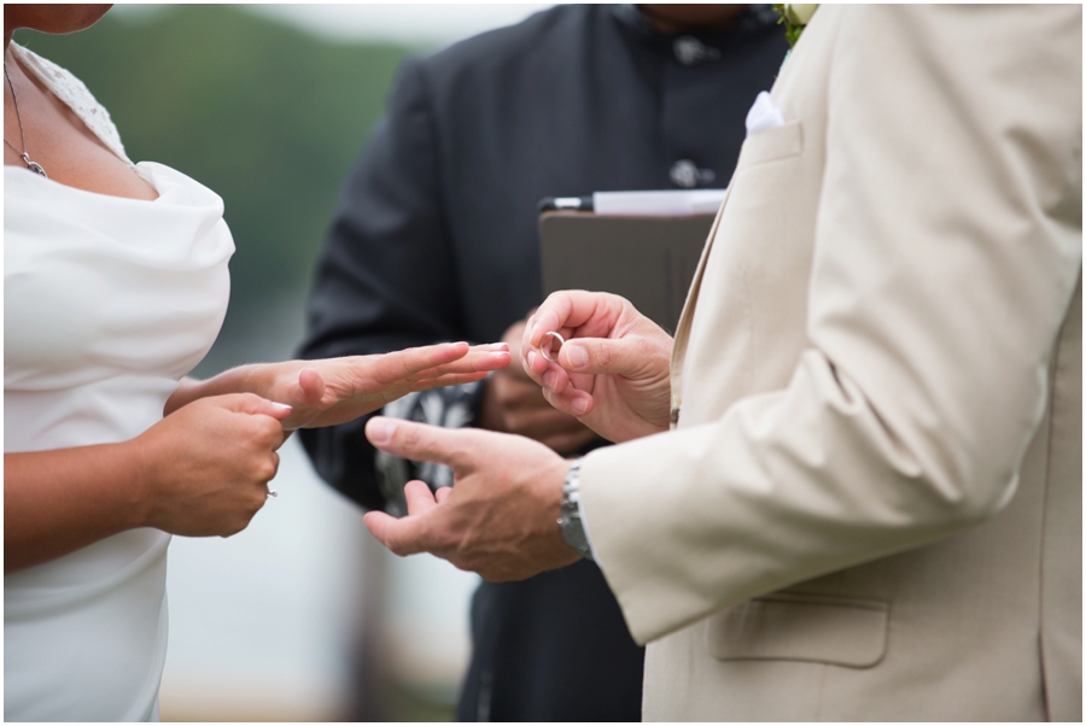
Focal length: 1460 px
[INFO] camera-nearest of the wristwatch and the tablet case: the wristwatch
[INFO] distance the tablet case @ 624,257 to the wristwatch @ 573,513: 31.3 cm
[INFO] 3D dist the point at 844,452 to the point at 554,599: 67.2 cm
[INFO] the point at 418,318 depth estimate: 152.5 cm
[INFO] the point at 554,599 distance to camera: 145.3 cm
[INFO] Euclidean distance the point at 623,560 to the point at 418,318: 69.0 cm
[INFO] camera range to the point at 623,560: 88.0 cm
